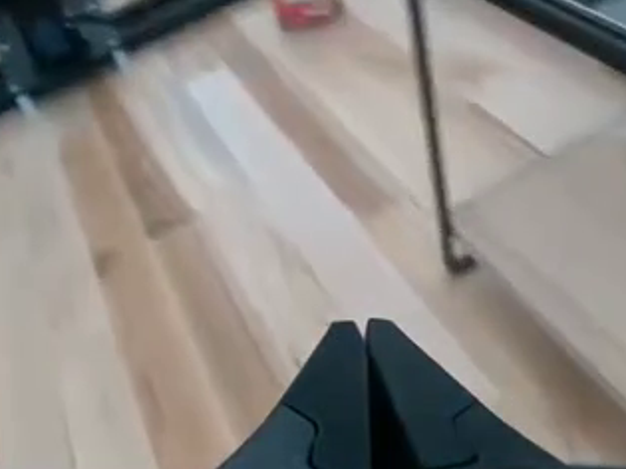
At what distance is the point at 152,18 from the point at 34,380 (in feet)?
1.438

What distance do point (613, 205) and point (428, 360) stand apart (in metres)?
0.287

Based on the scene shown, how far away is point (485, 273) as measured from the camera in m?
0.384

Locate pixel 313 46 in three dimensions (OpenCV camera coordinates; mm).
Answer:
(-1, -175, 604)

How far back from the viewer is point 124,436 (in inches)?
14.23

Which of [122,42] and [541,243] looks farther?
[122,42]

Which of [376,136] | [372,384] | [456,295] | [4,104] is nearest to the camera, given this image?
[372,384]

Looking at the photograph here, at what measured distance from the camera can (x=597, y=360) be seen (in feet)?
0.936

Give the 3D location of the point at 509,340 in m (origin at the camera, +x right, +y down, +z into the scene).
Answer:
(0.106, 0.057, 0.350)

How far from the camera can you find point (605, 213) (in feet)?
1.101

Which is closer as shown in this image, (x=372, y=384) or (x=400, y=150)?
(x=372, y=384)

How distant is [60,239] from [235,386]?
21.6 cm

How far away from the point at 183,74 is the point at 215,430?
15.29 inches

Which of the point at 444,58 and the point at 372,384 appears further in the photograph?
the point at 444,58

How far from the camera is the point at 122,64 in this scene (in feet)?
2.189

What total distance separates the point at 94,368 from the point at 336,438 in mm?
367

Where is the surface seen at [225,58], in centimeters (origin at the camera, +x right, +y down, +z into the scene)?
(-8.6, -17.2, 62.9)

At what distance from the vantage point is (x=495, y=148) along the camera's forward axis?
0.454 m

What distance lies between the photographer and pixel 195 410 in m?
0.363

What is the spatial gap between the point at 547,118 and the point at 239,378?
0.925 ft

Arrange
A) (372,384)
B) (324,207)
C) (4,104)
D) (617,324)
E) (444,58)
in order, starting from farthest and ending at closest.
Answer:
(4,104) > (444,58) > (324,207) > (617,324) > (372,384)

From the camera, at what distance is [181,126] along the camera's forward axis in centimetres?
56.4

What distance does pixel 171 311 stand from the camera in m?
0.419
